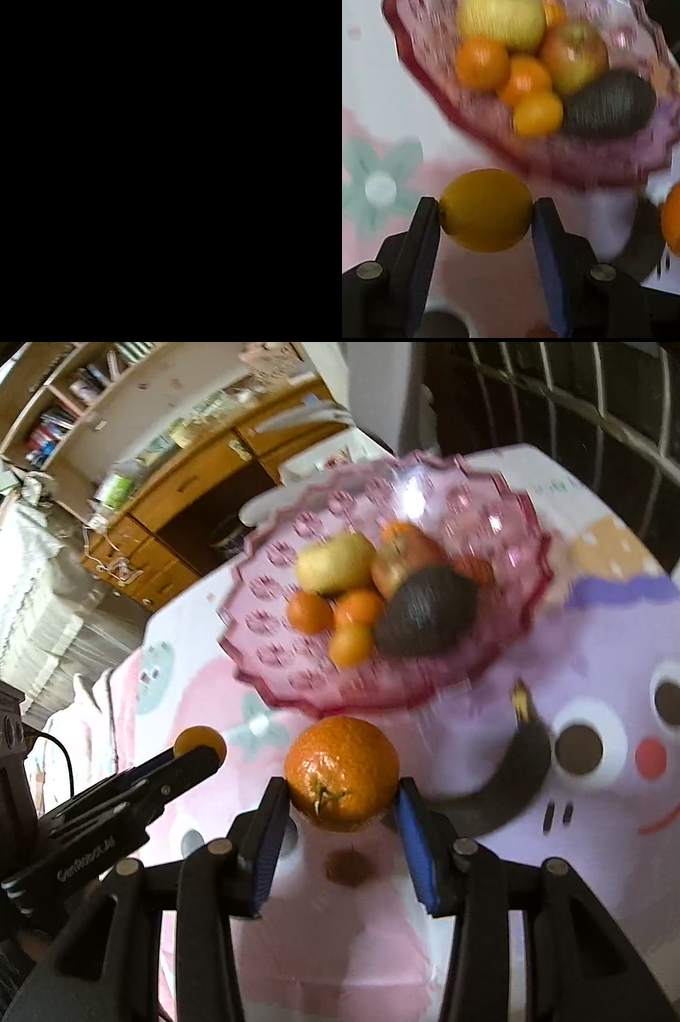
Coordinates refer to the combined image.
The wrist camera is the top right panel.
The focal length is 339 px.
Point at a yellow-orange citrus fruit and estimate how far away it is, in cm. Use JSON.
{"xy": [486, 210], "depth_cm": 11.1}
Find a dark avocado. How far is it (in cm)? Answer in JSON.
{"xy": [609, 103], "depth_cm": 23.0}
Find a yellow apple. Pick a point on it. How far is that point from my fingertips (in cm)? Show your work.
Where the fingertips would meet: pixel (480, 211), depth ≈ 13.1 cm
Yellow apple: pixel (501, 17), depth ≈ 23.8 cm
Forward = object depth - fingertip depth = 23.8 - 13.1 = 10.7 cm
Right of the fingertips ≈ 1.5 cm
Down from the fingertips ≈ -11.1 cm
Distance = √(forward² + right² + down²) = √(10.7² + 1.5² + (-11.1)²) = 15.5 cm
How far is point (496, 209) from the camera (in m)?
0.112
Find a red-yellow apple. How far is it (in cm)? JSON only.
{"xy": [574, 53], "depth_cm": 26.0}
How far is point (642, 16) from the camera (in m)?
0.319
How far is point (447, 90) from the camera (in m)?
0.183
